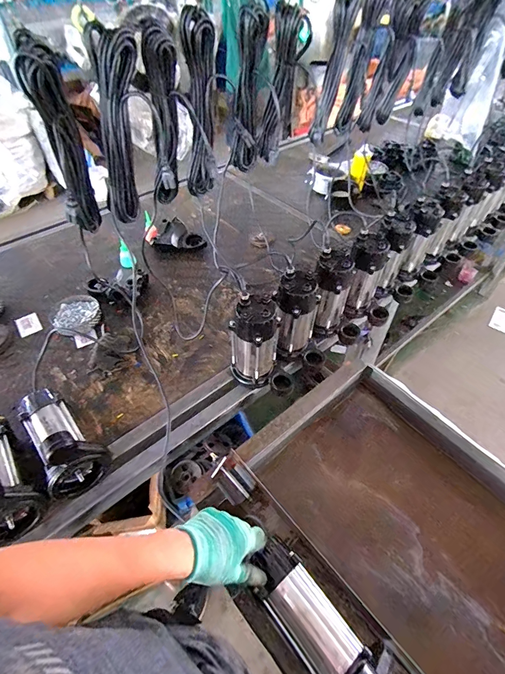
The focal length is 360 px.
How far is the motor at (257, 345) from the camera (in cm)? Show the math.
Edge pixels: (257, 293), (249, 385)
Actual size ≈ 21.4 cm
Apparent size = √((257 - 249)² + (385 - 293)²) = 92 px
Distance from the camera = focal length × actual size / apparent size = 360 × 21.4 / 92 = 83.7 cm
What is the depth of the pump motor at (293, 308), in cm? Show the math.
Edge pixels: (292, 269), (296, 356)
Actual size ≈ 21.4 cm
Apparent size = √((296 - 292)² + (356 - 269)²) = 87 px
Distance from the camera = focal length × actual size / apparent size = 360 × 21.4 / 87 = 88.6 cm
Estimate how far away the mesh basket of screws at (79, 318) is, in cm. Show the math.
Edge pixels: (52, 316), (101, 316)
Actual size ≈ 13.9 cm
Apparent size = 101 - 52 = 49 px
Distance from the camera = focal length × actual size / apparent size = 360 × 13.9 / 49 = 102.1 cm
